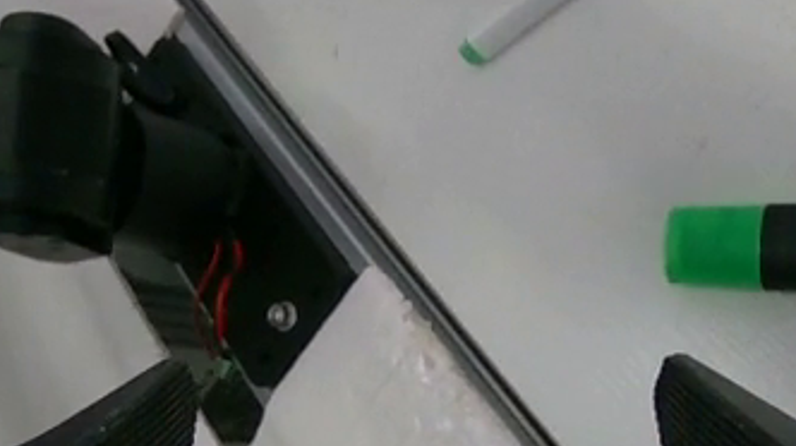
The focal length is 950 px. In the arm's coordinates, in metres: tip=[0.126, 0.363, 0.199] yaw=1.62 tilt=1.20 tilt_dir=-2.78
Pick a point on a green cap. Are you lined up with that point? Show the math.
Green cap: at (710, 240)
Going straight down, the gripper lands at: (794, 406)
Gap right in the picture: about -0.017 m
Gap up in the picture: about 0.052 m
Picture right, in the arm's axes = (cos(yaw), sin(yaw)) = (cos(1.62), sin(1.62)) = (-0.049, 0.999)
Picture up, in the arm's axes = (-sin(yaw), cos(yaw)) = (-0.999, -0.049)
Move = gap right * picture right + gap up * picture up = -0.017 * (-0.049, 0.999) + 0.052 * (-0.999, -0.049) = (-0.051, -0.020) m
Target = tip + move = (0.126, 0.363) + (-0.051, -0.020) = (0.075, 0.343) m
Length of the move = sqrt((-0.051)^2 + (-0.020)^2) = 0.055 m
Lined up (within 0.02 m)? 0.055 >= 0.02, so no
